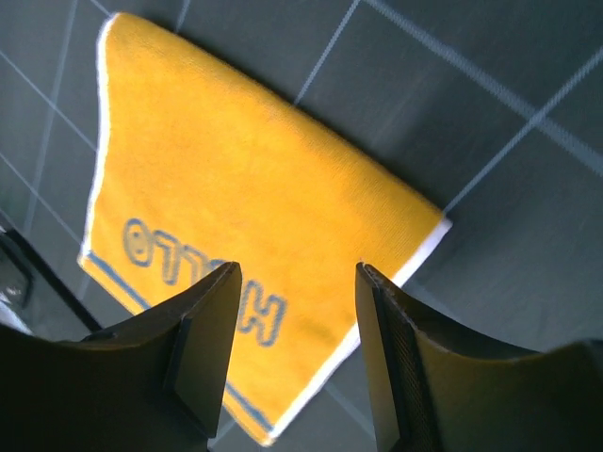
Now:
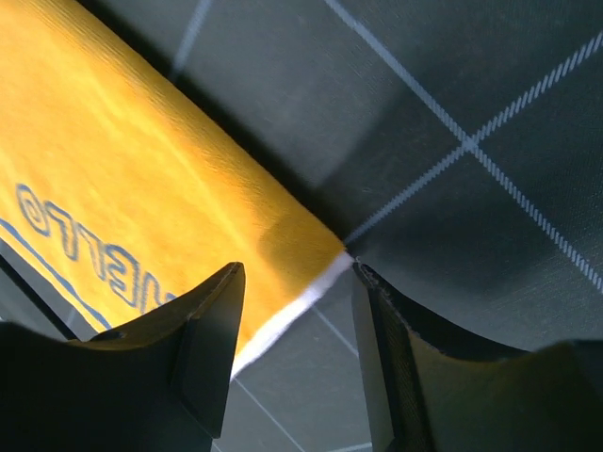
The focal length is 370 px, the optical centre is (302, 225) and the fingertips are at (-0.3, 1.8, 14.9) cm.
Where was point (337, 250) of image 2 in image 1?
[436, 221]
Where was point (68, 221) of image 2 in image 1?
[173, 246]
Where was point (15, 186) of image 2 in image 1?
[125, 223]
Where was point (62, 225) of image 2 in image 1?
[167, 251]
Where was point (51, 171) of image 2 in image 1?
[167, 201]
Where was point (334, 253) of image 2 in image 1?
[433, 225]
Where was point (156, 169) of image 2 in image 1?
[273, 179]
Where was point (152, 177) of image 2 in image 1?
[267, 188]
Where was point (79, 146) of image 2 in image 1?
[200, 174]
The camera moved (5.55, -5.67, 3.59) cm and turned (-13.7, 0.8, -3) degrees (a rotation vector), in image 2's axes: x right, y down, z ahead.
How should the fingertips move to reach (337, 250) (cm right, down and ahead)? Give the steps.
Match in image 1: (436, 221)
Lens distortion: small
Without the rotation = (436, 221) rotated by (13.7, -0.8, 3) degrees = (436, 138)
Shift in y = 138 − 250 = -112 px
Pixels from centre = 138 − 225 = -87 px
Depth = (focal length × move down − pixels from centre × move ahead) / shift = (370 × (-5.67) − (-87) × 3.59) / (-112) = (-2097.9 − (-312.33)) / (-112) = -1785.57 / (-112) = 15.9 cm
Right of the camera = (x − centre x) × depth / focal length = (337 − 302) × 15.9 / 370 = 1.5 cm
Down from the camera = (y − centre y) × depth / focal length = (250 − 225) × 15.9 / 370 = 1.1 cm
Offset = (right, down, depth) − fingertips = (1.5, 1.1, 15.9) − (-0.3, 1.8, 14.9) = (1.8, -0.7, 1.0) cm
Would the fingertips close on that exact spot? maybe
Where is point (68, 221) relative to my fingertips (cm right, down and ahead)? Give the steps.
Match in image 1: (173, 246)
Lens distortion: small
Without the rotation = (173, 246) rotated by (13.7, -0.8, 3) degrees = (166, 150)
Shift in x = 166 − 68 = 98 px
Pixels from centre = 166 − 302 = -136 px
Depth = (focal length × move right − pixels from centre × move ahead) / shift = (370 × 5.55 − (-136) × 3.59) / 98 = (2053.5 − (-488.24)) / 98 = 2541.74 / 98 = 25.9 cm
Right of the camera ≈ -16.6 cm
Down from the camera ≈ -0.3 cm
Offset = (right, down, depth) − fingertips = (-16.6, -0.3, 25.9) − (-0.3, 1.8, 14.9) = (-16.3, -2.1, 11.0) cm
Would the fingertips close on that exact spot? no
